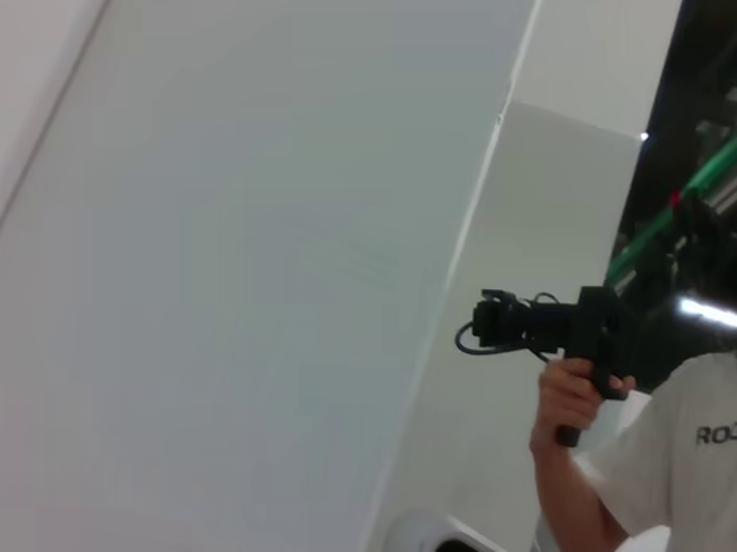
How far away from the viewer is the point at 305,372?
794 millimetres

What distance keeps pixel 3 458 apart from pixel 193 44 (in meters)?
0.382

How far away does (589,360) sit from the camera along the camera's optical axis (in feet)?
3.203

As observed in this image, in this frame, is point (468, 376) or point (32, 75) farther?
point (468, 376)

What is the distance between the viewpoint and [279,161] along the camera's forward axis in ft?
2.732

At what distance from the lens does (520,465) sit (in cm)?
183.0

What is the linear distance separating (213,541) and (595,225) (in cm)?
132.2

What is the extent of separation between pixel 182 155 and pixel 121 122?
0.191 ft

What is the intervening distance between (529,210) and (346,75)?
109.6 centimetres

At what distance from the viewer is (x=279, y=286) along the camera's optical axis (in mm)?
807

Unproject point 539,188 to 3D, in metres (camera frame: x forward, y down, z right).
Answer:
(1.906, -0.176, 0.342)

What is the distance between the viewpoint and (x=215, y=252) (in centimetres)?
80.5

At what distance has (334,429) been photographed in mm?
787

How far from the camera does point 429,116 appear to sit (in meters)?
0.861

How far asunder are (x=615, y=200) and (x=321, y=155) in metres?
1.196

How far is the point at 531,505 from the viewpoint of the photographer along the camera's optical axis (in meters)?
1.816

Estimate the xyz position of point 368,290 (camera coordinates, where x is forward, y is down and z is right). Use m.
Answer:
(0.819, 0.012, 0.000)

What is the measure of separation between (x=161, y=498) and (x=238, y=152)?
0.296 meters

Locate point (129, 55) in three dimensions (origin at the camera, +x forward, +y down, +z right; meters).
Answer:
(0.838, -0.192, -0.207)

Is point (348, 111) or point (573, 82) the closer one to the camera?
point (348, 111)

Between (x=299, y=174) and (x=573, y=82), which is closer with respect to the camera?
(x=299, y=174)
